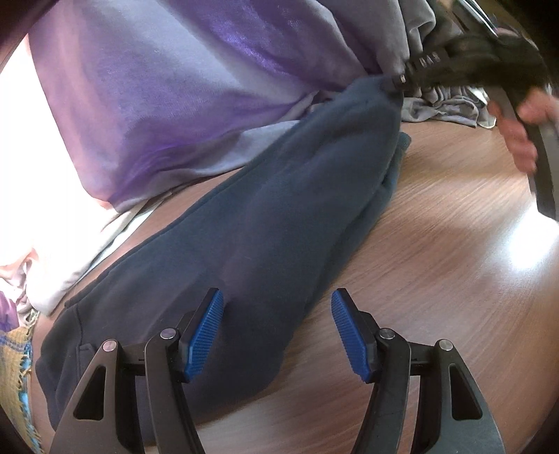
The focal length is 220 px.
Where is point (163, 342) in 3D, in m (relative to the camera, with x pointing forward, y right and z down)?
(0.067, -0.043, 0.040)

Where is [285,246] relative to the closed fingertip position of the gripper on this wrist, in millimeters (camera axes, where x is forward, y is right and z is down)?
(24, 6, -28)

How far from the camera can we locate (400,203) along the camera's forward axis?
0.189m

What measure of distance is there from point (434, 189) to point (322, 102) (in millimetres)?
248

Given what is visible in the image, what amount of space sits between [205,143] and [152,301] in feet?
0.789

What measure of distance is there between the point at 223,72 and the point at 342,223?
0.762ft

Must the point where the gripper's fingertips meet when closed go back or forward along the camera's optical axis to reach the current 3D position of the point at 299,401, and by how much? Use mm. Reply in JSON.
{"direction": "back", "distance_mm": 22}

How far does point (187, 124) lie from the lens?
9.54 inches

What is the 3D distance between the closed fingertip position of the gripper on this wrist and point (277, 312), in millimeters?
15

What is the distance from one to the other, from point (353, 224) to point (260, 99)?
24.2 centimetres

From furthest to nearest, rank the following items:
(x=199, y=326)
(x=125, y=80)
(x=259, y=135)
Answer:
(x=259, y=135)
(x=125, y=80)
(x=199, y=326)

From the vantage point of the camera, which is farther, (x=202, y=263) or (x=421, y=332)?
(x=202, y=263)

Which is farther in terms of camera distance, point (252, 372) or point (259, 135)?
point (259, 135)

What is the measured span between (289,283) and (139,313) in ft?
0.420

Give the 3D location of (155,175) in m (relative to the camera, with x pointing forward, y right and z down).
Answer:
(0.291, -0.190, -0.095)

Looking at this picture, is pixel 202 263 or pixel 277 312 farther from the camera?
pixel 202 263

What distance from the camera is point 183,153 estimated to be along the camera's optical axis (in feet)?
0.952

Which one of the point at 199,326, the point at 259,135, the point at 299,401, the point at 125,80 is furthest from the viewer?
the point at 259,135

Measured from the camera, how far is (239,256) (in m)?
0.162

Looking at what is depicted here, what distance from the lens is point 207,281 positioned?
15.8 cm

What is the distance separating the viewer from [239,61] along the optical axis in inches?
9.03

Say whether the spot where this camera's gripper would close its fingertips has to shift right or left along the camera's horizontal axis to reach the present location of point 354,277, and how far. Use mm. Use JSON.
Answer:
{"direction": "right", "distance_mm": 60}

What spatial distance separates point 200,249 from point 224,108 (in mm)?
201

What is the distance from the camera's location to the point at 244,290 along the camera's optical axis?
143 mm

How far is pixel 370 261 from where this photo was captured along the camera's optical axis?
16.2 centimetres

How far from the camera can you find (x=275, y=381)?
0.121m

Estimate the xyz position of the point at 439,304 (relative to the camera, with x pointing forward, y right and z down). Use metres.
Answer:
(0.120, 0.120, 0.050)
